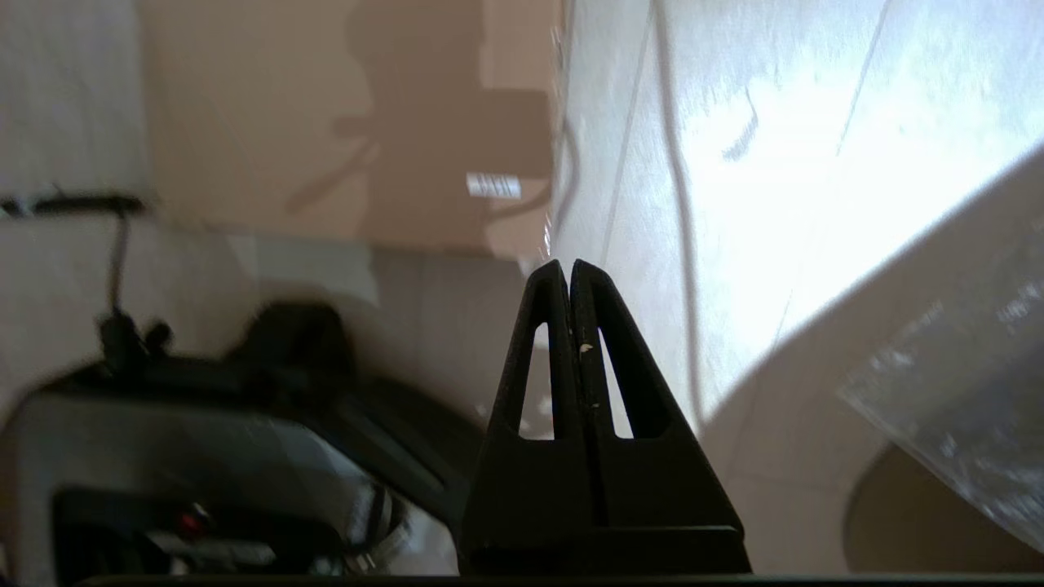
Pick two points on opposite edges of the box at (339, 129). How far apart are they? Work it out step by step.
True span: about 34.2 cm
Endpoints: (149, 129), (551, 129)
Span in the image = 551 - 149 = 402 px
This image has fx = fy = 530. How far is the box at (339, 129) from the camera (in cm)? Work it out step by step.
Depth = focal length * true span / span in the image = 530 * 34.2 / 402 = 45.1 cm
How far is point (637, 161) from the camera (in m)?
0.521
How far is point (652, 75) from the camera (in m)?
0.492
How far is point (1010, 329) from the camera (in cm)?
52.1
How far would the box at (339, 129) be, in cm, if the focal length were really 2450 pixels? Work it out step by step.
Depth = focal length * true span / span in the image = 2450 * 34.2 / 402 = 208.4 cm
